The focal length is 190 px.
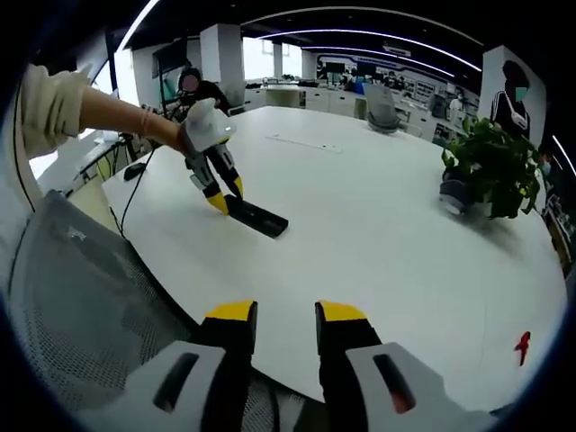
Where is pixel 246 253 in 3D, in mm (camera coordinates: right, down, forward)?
(-64, 59, 296)

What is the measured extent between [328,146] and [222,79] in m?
4.329

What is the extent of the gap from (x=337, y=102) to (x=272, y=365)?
2990mm

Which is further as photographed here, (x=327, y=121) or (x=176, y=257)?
(x=327, y=121)

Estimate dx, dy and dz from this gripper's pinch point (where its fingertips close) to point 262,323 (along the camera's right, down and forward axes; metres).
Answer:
(-0.041, 0.080, 0.084)

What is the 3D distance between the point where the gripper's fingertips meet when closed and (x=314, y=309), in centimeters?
12.2

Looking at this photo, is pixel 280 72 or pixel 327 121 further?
pixel 280 72

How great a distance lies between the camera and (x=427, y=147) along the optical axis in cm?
70.5

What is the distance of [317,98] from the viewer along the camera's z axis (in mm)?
2506

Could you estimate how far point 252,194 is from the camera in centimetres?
40.9

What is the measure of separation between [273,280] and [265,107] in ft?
4.132

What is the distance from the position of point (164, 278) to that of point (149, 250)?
0.083 meters

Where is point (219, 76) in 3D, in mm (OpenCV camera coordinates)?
(-1516, -3173, 3250)

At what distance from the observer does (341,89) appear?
106.68 inches

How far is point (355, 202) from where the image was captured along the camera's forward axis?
1.263 ft

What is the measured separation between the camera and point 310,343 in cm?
19.2

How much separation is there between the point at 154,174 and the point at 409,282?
746mm

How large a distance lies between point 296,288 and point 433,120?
2838 mm

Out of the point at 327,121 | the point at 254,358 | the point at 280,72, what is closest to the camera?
the point at 254,358

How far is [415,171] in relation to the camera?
0.500 metres

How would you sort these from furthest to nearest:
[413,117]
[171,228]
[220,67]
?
1. [220,67]
2. [413,117]
3. [171,228]

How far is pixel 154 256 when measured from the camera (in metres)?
0.284

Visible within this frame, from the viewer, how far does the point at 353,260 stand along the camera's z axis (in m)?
0.280

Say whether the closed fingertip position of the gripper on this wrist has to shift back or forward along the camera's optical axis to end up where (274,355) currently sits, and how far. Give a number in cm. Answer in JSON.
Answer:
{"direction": "forward", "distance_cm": 5.3}

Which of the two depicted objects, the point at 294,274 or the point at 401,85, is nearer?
the point at 294,274

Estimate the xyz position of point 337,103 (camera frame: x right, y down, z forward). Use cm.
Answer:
(75.8, -167.3, 238.8)

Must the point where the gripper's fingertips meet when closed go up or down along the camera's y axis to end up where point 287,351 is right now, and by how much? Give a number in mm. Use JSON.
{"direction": "down", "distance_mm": 106}
